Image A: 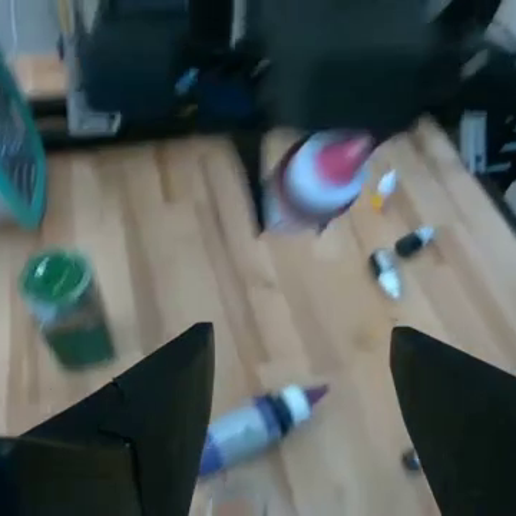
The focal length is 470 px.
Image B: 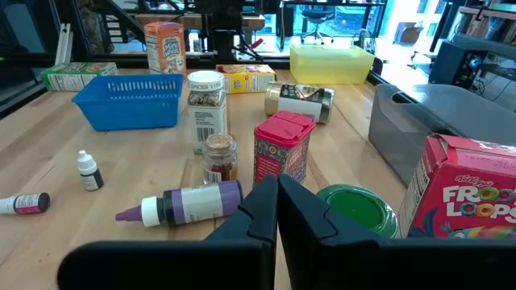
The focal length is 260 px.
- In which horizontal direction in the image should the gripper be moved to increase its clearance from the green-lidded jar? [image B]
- Left.
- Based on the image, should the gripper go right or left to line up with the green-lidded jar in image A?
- Left.
